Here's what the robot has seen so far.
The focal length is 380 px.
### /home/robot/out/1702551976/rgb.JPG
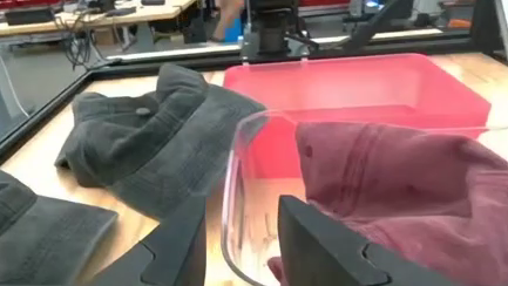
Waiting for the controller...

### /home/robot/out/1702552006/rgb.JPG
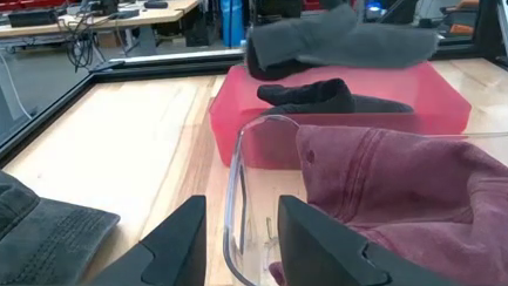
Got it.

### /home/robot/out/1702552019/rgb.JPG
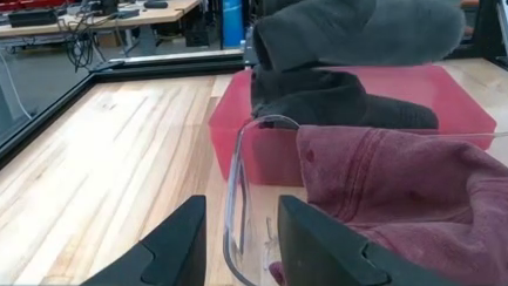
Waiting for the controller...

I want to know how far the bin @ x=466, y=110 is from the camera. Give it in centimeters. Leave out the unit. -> 41.1
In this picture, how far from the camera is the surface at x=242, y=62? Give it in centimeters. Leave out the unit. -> 76.0
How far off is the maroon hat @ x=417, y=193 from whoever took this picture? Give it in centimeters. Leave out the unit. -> 24.2
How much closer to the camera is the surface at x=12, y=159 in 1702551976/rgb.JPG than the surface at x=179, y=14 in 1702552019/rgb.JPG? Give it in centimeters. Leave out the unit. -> 154.4
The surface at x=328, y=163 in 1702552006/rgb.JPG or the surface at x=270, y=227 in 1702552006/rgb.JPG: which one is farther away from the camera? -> surface at x=270, y=227 in 1702552006/rgb.JPG
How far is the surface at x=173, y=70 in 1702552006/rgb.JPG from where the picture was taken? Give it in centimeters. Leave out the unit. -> 76.4
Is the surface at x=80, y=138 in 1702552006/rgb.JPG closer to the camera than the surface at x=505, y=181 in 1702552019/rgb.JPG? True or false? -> False.
